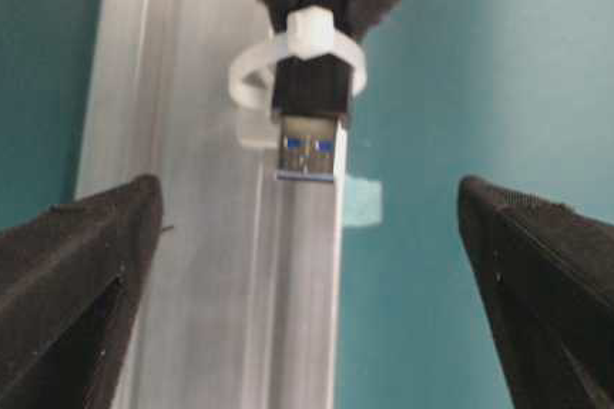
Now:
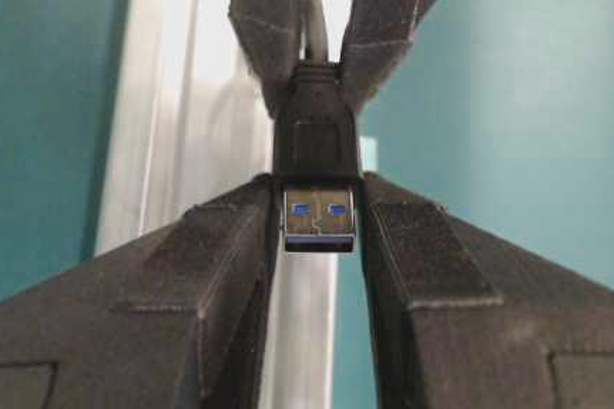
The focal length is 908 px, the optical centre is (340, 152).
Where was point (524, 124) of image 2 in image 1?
[553, 160]
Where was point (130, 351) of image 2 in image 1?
on the gripper
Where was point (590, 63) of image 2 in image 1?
out of view
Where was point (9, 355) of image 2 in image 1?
on the gripper
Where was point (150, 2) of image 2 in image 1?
[123, 20]
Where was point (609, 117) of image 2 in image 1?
out of view
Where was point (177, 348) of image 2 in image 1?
on the gripper
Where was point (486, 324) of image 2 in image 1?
on the gripper
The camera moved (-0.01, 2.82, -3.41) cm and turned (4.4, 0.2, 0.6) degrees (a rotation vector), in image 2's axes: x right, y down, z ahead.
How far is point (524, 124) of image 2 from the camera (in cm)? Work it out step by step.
Same point in image 1: (553, 160)
Lens distortion: small
Without the rotation = (553, 160) rotated by (-4.4, -0.2, -0.6) degrees = (551, 228)
Disparity in y = 228 - 124 = 104 px
Pixels from centre = 228 - 152 = 76 px
Depth = (focal length * move down - pixels from centre * move ahead) / disparity = (908 * 2.82 - 76 * (-3.41)) / 104 = (2560.56 - (-259.16)) / 104 = 2819.72 / 104 = 27.1 cm
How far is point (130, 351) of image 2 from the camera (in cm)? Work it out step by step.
Same point in image 1: it moves with the camera, so can't triangulate
Depth by eye: about 7.9 cm
